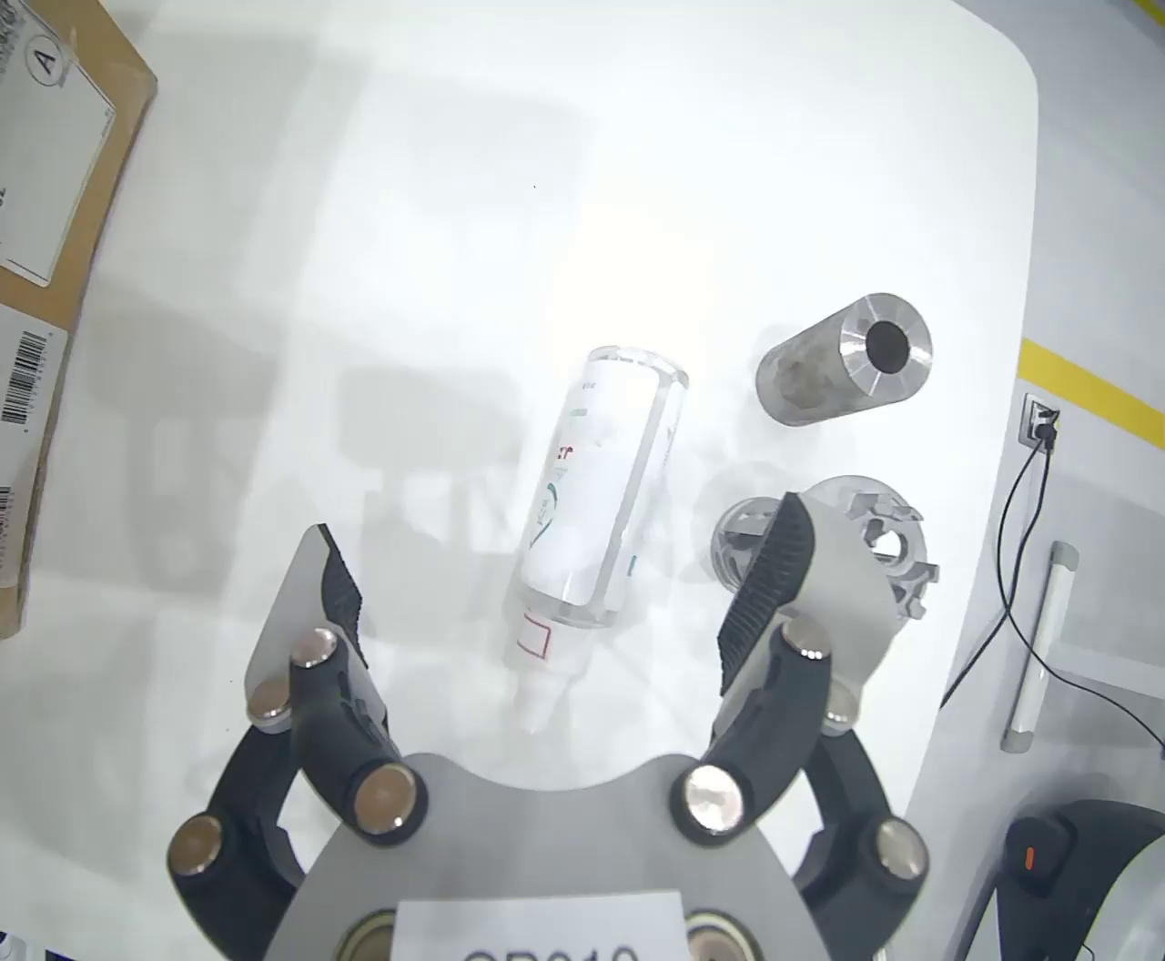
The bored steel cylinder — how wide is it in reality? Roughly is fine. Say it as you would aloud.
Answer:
four centimetres
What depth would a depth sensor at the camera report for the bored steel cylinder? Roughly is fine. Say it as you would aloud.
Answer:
fourteen centimetres
